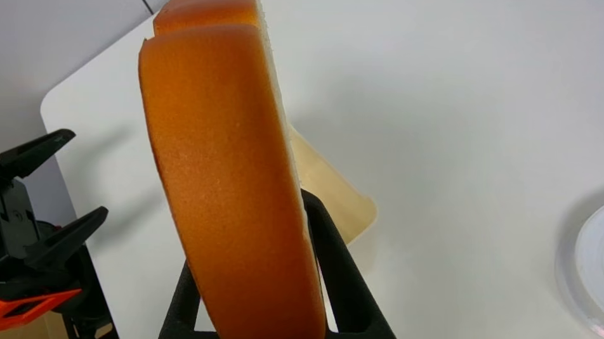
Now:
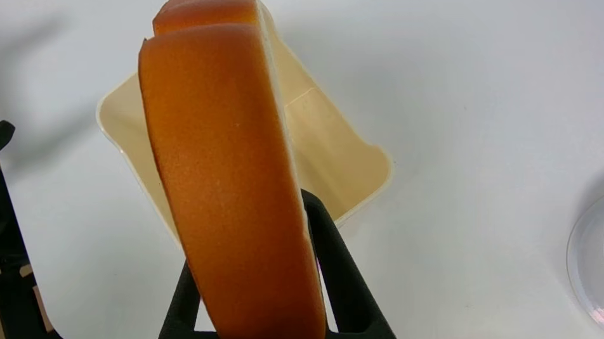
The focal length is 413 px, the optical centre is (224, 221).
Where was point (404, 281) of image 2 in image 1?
[421, 307]
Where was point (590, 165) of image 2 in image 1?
[561, 199]
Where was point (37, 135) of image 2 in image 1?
[114, 218]
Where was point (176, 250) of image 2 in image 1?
hidden
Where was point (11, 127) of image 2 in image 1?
[106, 211]
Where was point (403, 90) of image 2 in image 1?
[400, 155]
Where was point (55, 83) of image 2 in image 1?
[126, 176]
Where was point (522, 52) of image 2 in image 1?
[490, 117]
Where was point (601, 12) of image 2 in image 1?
[547, 83]
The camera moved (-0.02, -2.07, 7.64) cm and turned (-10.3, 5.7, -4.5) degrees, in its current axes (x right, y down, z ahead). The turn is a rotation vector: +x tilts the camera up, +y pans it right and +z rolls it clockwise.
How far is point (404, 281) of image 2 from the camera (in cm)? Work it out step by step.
Same point in image 1: (421, 307)
Lens distortion: small
Without the rotation = (421, 307) rotated by (10.3, -5.7, 4.5) degrees = (365, 242)
Parallax in x = 365 - 404 = -39 px
Pixels from centre = 365 - 224 = 141 px
Depth = (focal length · move right - pixels from centre · move ahead) / parallax = (413 · (-0.02) - 141 · 7.64) / (-39) = (-8.26 - 1077.24) / (-39) = -1085.5 / (-39) = 27.8 cm
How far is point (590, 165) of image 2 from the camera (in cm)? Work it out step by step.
Same point in image 1: (561, 199)
Lens distortion: small
Without the rotation = (561, 199) rotated by (10.3, -5.7, 4.5) degrees = (507, 151)
Parallax in x = 507 - 590 = -83 px
Pixels from centre = 507 - 224 = 283 px
Depth = (focal length · move right - pixels from centre · move ahead) / parallax = (413 · (-0.02) - 283 · 7.64) / (-83) = (-8.26 - 2162.12) / (-83) = -2170.38 / (-83) = 26.1 cm
